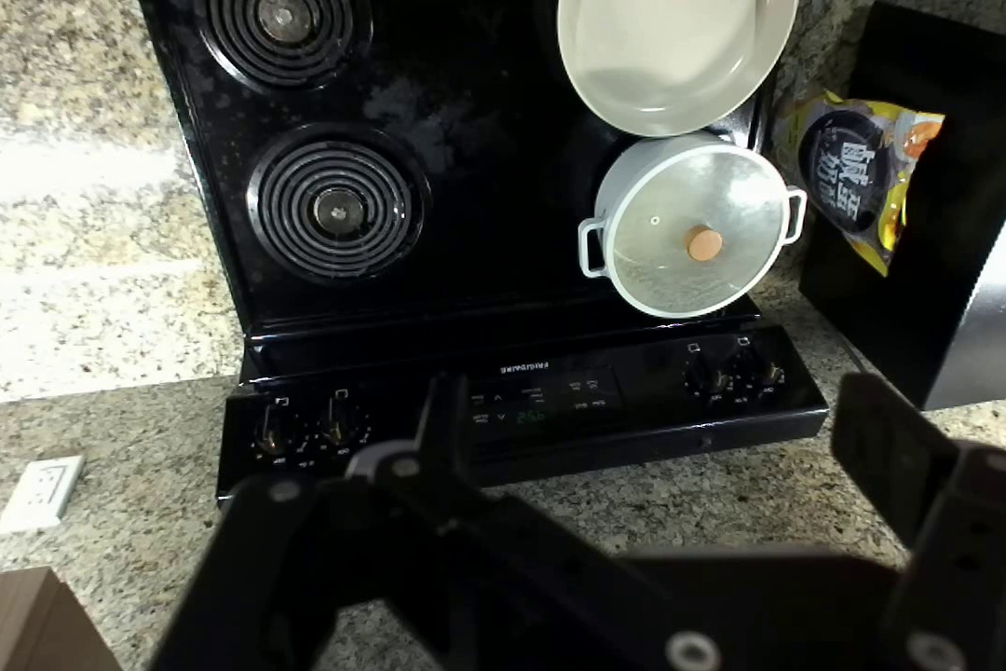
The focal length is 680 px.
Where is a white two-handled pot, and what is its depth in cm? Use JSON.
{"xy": [699, 211], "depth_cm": 86.3}
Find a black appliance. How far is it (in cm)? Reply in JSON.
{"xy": [985, 324], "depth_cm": 84.7}
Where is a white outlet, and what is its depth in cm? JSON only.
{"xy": [45, 486], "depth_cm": 85.5}
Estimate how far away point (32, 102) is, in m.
0.78
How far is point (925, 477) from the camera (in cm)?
12.6
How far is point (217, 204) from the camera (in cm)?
82.6
